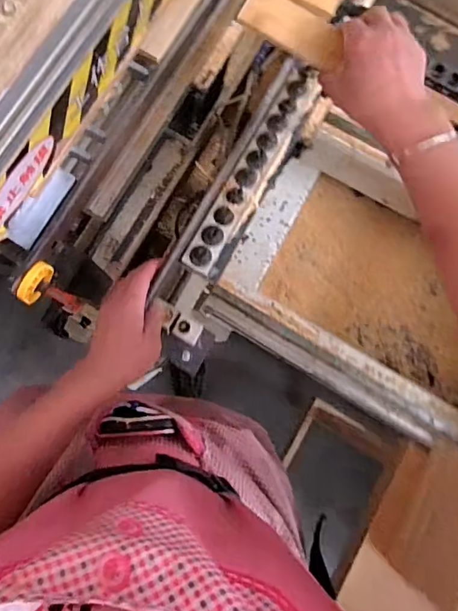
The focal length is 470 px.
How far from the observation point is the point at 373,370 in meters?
1.22

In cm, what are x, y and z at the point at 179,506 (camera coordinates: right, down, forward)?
(-4.3, 14.0, 39.6)

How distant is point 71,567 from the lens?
0.841ft

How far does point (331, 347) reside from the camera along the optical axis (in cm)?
119.0

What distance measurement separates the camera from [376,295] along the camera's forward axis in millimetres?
1492

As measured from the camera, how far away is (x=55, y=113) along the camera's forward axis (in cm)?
35.6

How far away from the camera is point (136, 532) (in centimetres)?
29.2

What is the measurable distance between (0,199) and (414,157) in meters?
0.34

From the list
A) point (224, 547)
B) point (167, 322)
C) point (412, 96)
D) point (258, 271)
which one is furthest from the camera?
point (258, 271)

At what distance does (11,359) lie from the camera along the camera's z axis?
52.24 inches

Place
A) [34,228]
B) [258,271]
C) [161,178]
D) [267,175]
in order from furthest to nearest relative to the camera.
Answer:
[258,271] > [161,178] > [267,175] > [34,228]

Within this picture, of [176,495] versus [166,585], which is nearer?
[166,585]

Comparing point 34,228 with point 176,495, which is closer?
point 176,495

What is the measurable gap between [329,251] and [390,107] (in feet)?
3.55

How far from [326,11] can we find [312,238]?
3.110ft

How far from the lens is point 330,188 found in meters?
1.42

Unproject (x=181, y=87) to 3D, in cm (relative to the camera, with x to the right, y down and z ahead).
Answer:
(-7.1, -33.9, 67.1)

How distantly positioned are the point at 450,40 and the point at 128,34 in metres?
1.52

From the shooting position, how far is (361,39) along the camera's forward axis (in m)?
0.39

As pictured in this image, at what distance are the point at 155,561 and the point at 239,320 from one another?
2.965ft

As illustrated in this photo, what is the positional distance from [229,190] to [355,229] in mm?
904

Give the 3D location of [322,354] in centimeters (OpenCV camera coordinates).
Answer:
(19.6, 8.6, 117.3)

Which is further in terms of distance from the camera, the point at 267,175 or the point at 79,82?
the point at 267,175
